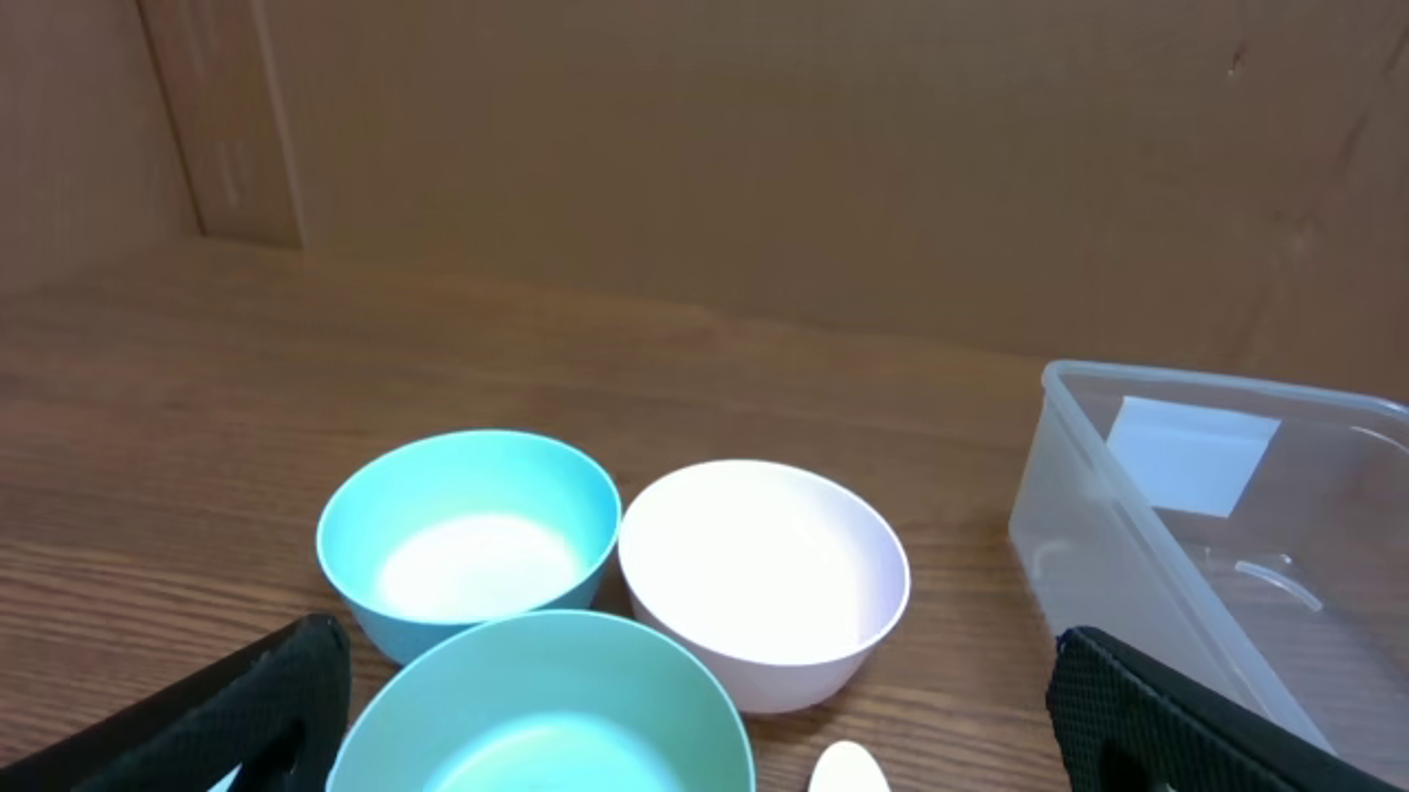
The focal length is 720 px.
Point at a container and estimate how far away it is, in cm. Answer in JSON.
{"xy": [765, 570], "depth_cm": 34.1}
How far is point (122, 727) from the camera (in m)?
0.064
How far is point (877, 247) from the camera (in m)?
0.577
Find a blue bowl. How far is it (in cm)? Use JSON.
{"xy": [467, 526], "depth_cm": 34.7}
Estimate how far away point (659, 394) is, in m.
0.484
